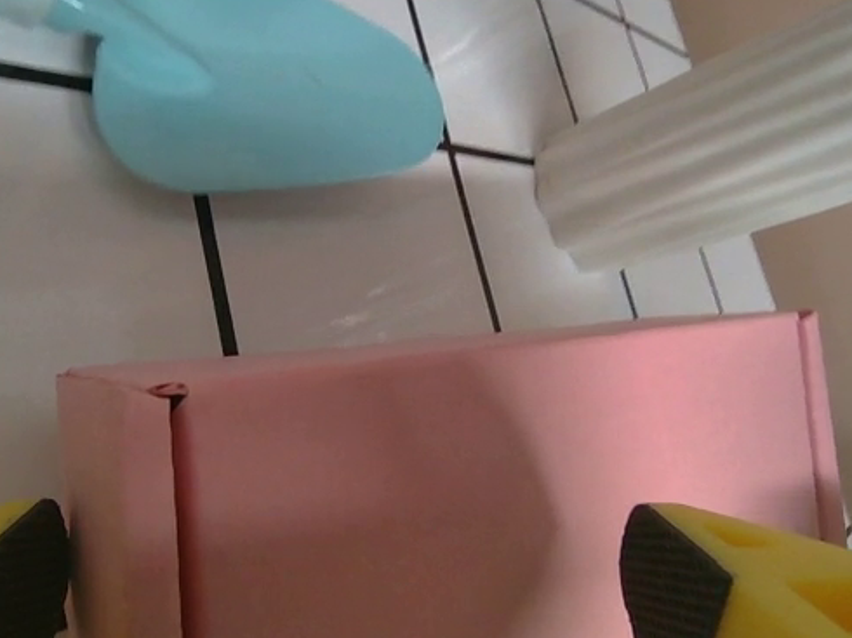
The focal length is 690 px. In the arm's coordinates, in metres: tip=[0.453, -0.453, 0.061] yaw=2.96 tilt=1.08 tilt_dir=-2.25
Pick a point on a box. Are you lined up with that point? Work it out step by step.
Box: pixel (479, 525)
Spot straight below the gripper: (346, 534)
Gap right in the picture ≈ 0.017 m
Gap up in the picture ≈ 0.001 m
Picture right, in the arm's axes = (cos(yaw), sin(yaw)) = (cos(2.96), sin(2.96)) = (-0.984, 0.181)
Picture up, in the arm's axes = (-sin(yaw), cos(yaw)) = (-0.181, -0.984)
Move = gap right * picture right + gap up * picture up = 0.017 * (-0.984, 0.181) + 0.001 * (-0.181, -0.984) = (-0.017, 0.002) m
New position = tip + move = (0.453, -0.453) + (-0.017, 0.002) = (0.436, -0.451) m
Length of the move = sqrt((-0.017)^2 + 0.002^2) = 0.017 m
Lined up (within 0.02 m)? 0.017 < 0.02, so yes
